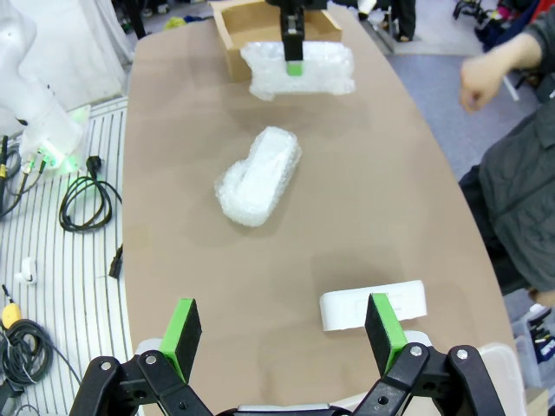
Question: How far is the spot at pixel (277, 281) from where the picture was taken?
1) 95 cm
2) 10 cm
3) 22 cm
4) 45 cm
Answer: 4)

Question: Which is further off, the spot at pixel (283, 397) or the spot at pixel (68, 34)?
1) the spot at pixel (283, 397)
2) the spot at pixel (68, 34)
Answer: 2)

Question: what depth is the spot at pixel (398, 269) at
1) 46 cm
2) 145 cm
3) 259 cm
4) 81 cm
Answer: 1)

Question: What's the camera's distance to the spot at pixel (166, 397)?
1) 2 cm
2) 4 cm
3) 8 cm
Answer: 3)

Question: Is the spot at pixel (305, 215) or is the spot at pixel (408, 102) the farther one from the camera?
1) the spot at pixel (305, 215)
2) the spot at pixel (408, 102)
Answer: 2)

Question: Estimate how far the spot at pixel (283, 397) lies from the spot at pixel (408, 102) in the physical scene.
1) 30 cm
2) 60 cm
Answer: 2)

